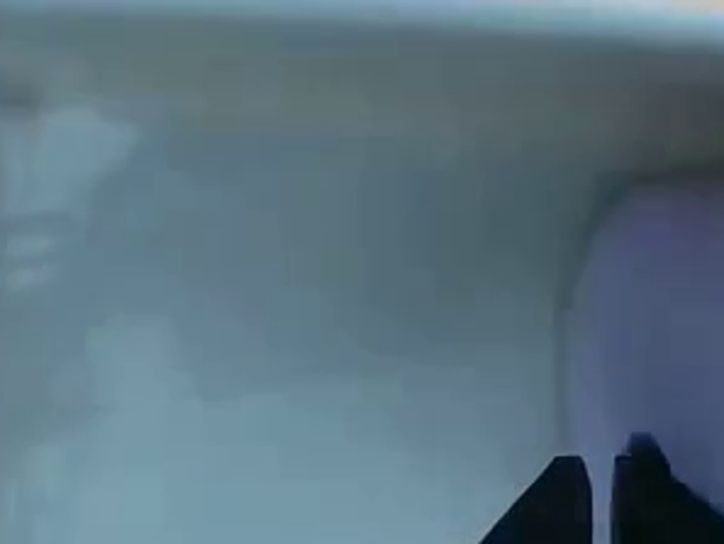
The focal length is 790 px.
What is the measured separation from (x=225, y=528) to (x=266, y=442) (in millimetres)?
17

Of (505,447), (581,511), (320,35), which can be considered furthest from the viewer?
(505,447)

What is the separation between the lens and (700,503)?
0.079 meters

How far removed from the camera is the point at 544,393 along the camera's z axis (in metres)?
0.145

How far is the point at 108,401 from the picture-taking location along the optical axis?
0.132 metres

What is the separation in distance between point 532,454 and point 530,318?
0.027 meters

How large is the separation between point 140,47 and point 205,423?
0.058 meters

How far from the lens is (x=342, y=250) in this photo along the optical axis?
0.431ft

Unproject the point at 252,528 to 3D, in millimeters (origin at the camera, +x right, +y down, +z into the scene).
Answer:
(-19, 45, 141)

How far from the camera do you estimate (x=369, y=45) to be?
128 mm

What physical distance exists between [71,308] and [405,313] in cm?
5.0

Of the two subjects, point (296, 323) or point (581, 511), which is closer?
point (581, 511)

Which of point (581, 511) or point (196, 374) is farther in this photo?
point (196, 374)

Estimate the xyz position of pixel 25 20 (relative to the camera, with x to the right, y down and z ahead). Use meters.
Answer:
(-0.044, -0.033, 0.119)

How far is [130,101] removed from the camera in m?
0.122

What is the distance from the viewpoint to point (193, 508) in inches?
5.47

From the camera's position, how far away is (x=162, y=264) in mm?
128

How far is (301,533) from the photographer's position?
143mm

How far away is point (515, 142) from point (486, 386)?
1.71 inches

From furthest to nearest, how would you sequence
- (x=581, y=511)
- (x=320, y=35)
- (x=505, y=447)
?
(x=505, y=447) → (x=320, y=35) → (x=581, y=511)

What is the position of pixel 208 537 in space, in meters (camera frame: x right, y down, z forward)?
(-0.026, 0.046, 0.141)

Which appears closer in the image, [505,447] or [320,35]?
[320,35]
